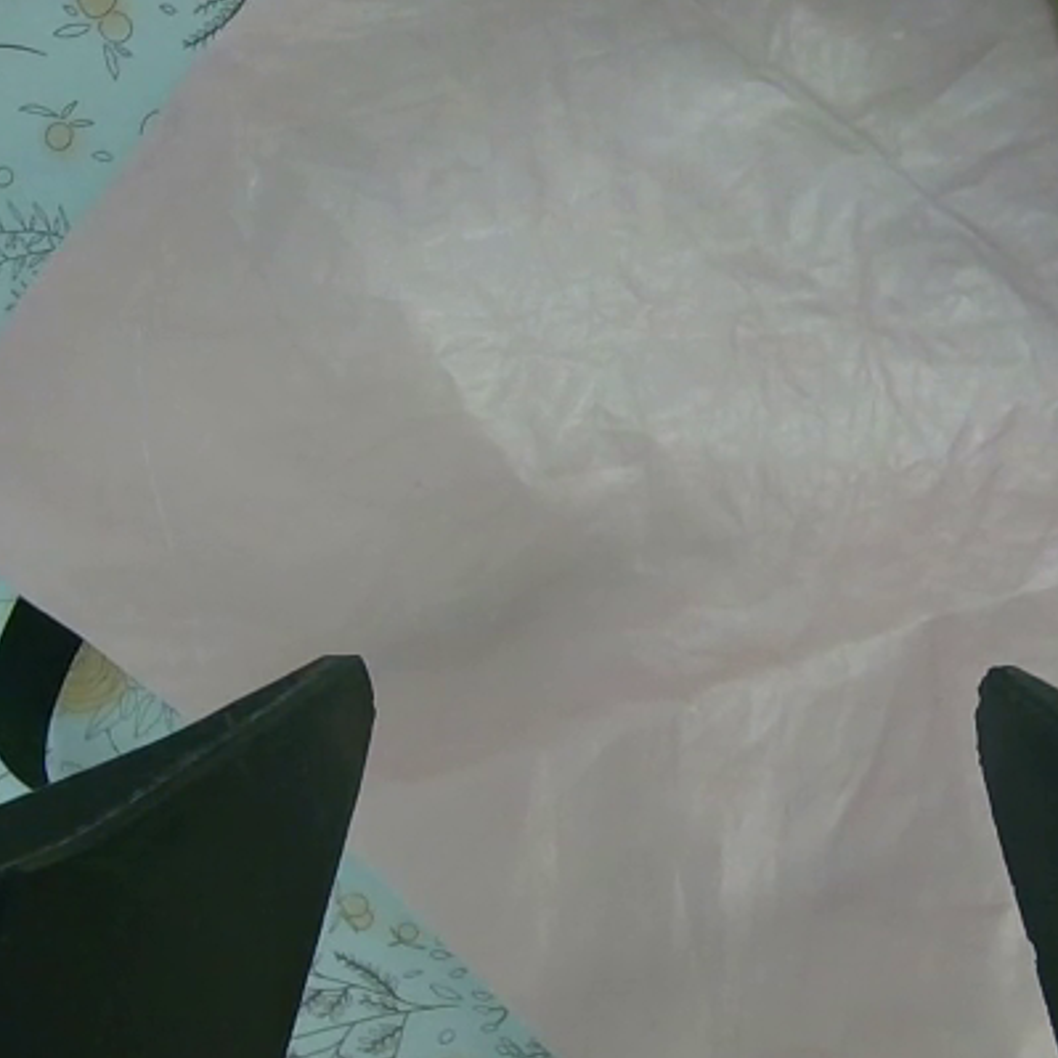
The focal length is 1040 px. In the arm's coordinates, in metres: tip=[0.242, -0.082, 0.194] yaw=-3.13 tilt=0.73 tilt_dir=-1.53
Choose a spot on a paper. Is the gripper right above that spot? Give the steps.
Paper: pixel (603, 322)
Spot straight below the gripper: (692, 538)
Gap right in the image ≈ -0.026 m
Gap up in the image ≈ 0.063 m
Image right, in the arm's axes = (cos(yaw), sin(yaw)) = (cos(-3.13), sin(-3.13)) = (-1.000, -0.012)
Image up, in the arm's axes = (-sin(yaw), cos(yaw)) = (0.012, -1.000)
Move = gap right * image right + gap up * image up = -0.026 * (-1.000, -0.012) + 0.063 * (0.012, -1.000) = (0.027, -0.063) m
Target = tip + move = (0.242, -0.082) + (0.027, -0.063) = (0.269, -0.145) m
Distance to move = sqrt(0.027^2 + (-0.063)^2) = 0.069 m
Lined up (within 0.02 m)? 0.069 >= 0.02, so no
